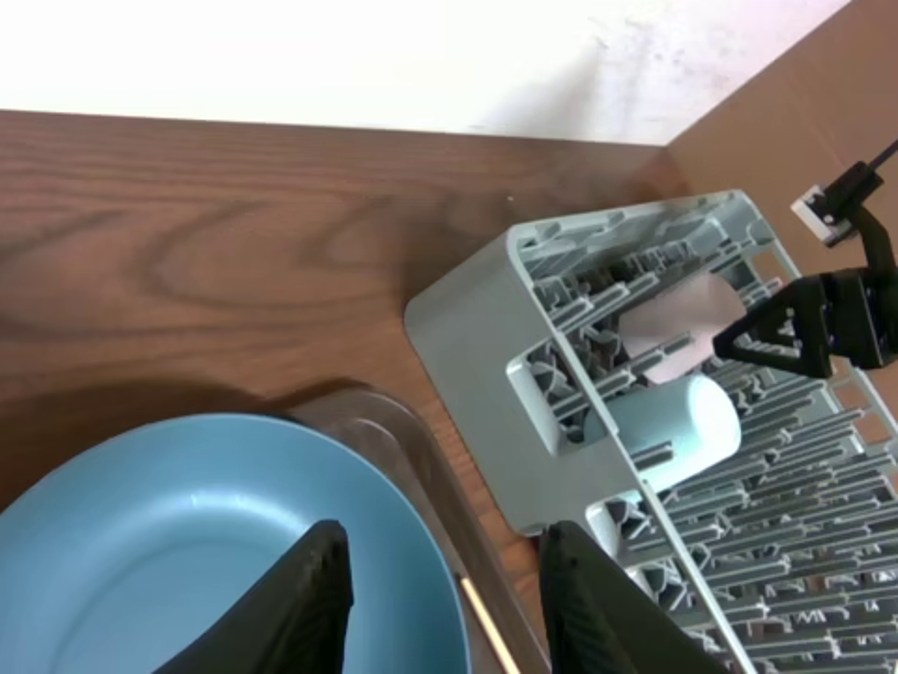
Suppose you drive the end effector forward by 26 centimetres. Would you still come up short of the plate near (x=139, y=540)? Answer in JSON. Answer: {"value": false}
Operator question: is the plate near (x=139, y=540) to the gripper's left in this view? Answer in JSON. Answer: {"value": true}
